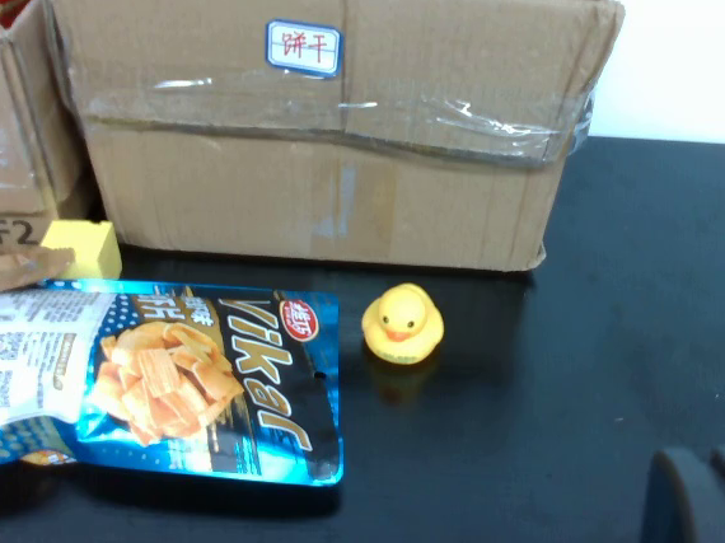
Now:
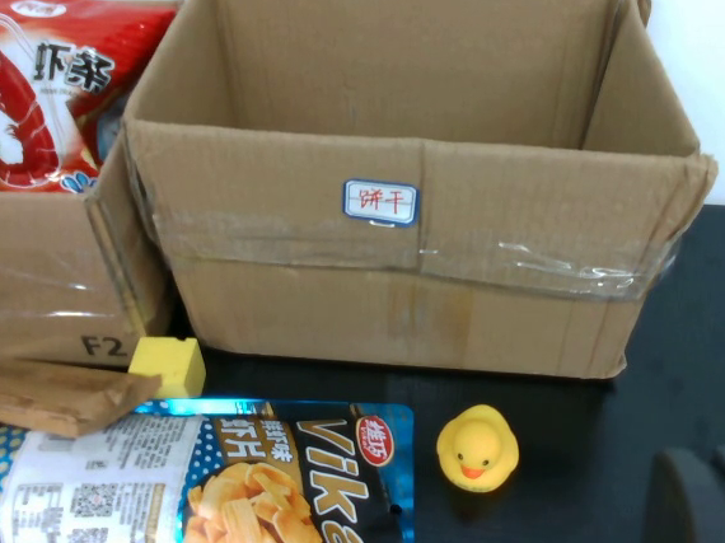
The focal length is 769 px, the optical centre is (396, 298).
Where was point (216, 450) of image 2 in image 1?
[132, 312]
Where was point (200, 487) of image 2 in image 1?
[114, 337]
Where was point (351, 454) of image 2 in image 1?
[275, 327]
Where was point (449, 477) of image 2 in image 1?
[374, 350]
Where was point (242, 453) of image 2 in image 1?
[160, 315]
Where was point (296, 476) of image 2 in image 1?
[217, 339]
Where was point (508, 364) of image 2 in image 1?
[432, 256]
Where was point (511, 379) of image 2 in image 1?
[436, 273]
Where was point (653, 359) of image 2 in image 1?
[571, 258]
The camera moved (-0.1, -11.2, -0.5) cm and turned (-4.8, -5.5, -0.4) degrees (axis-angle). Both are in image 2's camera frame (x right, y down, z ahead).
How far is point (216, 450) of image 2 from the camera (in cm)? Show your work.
Same point in image 1: (132, 312)
Lens distortion: small
Corrected for the turn = (132, 312) rotated by (4.8, 5.5, 0.4) degrees = (212, 246)
Shift in y = 246 - 450 = -204 px
Pixels from centre = 246 - 298 = -52 px
Depth = (focal length * move down - pixels from centre * move ahead) / shift = (769 * (-11.2) - (-52) * (-0.5)) / (-204) = (-8612.8 - 26) / (-204) = -8638.8 / (-204) = 42.3 cm
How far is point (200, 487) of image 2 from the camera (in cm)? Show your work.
Same point in image 1: (114, 337)
Lens distortion: small
Corrected for the turn = (114, 337) rotated by (4.8, 5.5, 0.4) degrees = (195, 271)
Shift in y = 271 - 487 = -216 px
Pixels from centre = 271 - 298 = -27 px
Depth = (focal length * move down - pixels from centre * move ahead) / shift = (769 * (-11.2) - (-27) * (-0.5)) / (-216) = (-8612.8 - 13.5) / (-216) = -8626.3 / (-216) = 39.9 cm
